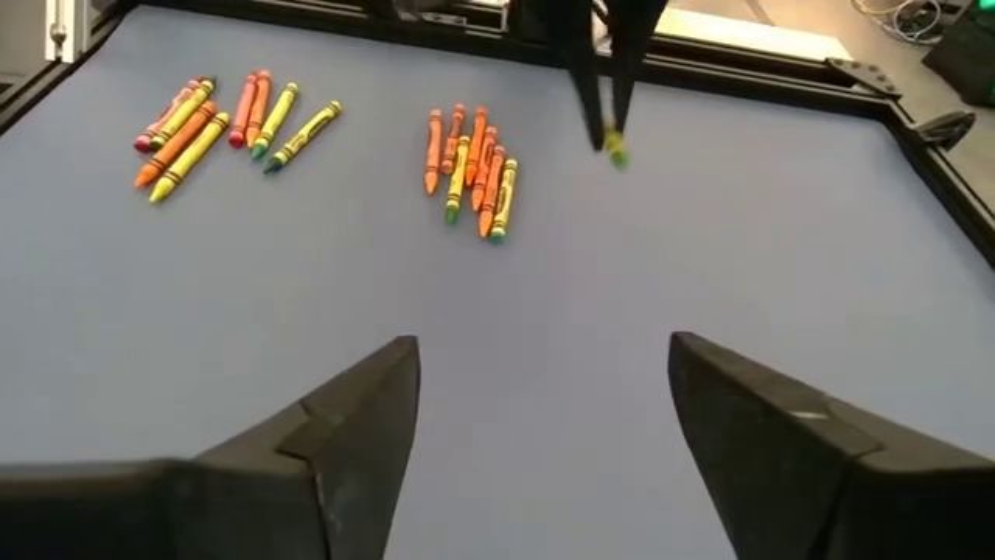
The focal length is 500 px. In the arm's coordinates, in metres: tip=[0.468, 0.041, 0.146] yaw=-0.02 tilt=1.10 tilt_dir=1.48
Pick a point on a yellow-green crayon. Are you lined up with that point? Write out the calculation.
Yellow-green crayon: pixel (215, 126)
Going straight down, the gripper lands at: (474, 543)
Gap right in the image ≈ -0.192 m
Gap up in the image ≈ 0.251 m
Image right, in the arm's axes = (cos(yaw), sin(yaw)) = (cos(-0.02), sin(-0.02)) = (1.000, -0.020)
Image up, in the arm's axes = (-sin(yaw), cos(yaw)) = (0.020, 1.000)
Move = gap right · image right + gap up · image up = -0.192 · (1.000, -0.020) + 0.251 · (0.020, 1.000) = (-0.187, 0.255) m
New position = tip + move = (0.468, 0.041) + (-0.187, 0.255) = (0.281, 0.296) m
Distance to move = √((-0.187)² + 0.255²) = 0.316 m
Lined up (within 0.02 m)? 0.316 ≥ 0.02, so no
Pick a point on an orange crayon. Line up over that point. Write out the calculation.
Orange crayon: pixel (171, 150)
Going straight down, the gripper lands at: (474, 543)
Gap right in the image ≈ -0.209 m
Gap up in the image ≈ 0.223 m
Image right, in the arm's axes = (cos(yaw), sin(yaw)) = (cos(-0.02), sin(-0.02)) = (1.000, -0.020)
Image up, in the arm's axes = (-sin(yaw), cos(yaw)) = (0.020, 1.000)
Move = gap right · image right + gap up · image up = -0.209 · (1.000, -0.020) + 0.223 · (0.020, 1.000) = (-0.205, 0.227) m
New position = tip + move = (0.468, 0.041) + (-0.205, 0.227) = (0.263, 0.268) m
Distance to move = √((-0.205)² + 0.227²) = 0.306 m
Lined up to begin with (within 0.02 m)? 0.306 ≥ 0.02, so no
